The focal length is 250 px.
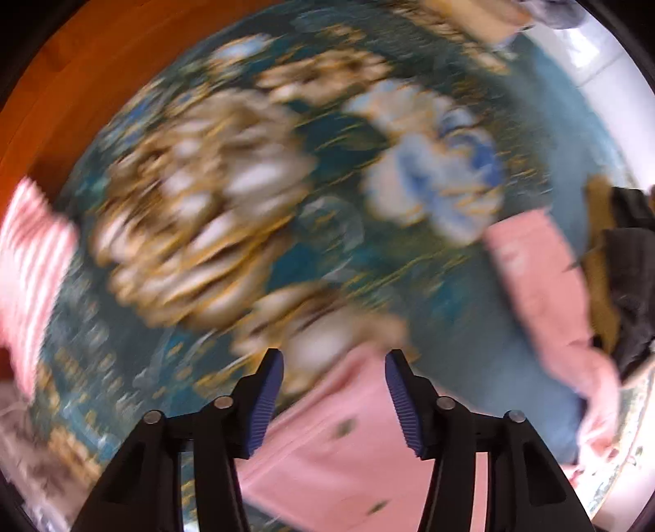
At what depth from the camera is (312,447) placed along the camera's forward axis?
21.8cm

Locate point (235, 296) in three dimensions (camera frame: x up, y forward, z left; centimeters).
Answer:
(-1.1, 22.9, 9.0)

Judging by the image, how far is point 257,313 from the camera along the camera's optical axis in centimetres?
23.0

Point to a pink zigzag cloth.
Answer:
[33,262]

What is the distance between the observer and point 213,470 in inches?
1.84

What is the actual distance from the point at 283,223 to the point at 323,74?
0.773 ft

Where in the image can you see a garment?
[545, 287]

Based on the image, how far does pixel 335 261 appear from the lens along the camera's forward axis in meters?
0.245

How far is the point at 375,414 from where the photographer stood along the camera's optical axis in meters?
0.230

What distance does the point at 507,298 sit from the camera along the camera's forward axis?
0.271 metres

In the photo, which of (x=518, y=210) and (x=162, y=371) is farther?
(x=518, y=210)

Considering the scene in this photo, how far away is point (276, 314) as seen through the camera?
0.760ft

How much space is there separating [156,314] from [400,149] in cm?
33.1

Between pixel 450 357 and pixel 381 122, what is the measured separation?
293 millimetres

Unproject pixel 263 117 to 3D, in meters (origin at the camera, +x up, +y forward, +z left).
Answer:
(0.200, 0.246, 0.079)

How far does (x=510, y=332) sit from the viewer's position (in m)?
0.271

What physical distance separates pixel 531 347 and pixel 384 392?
0.250 metres
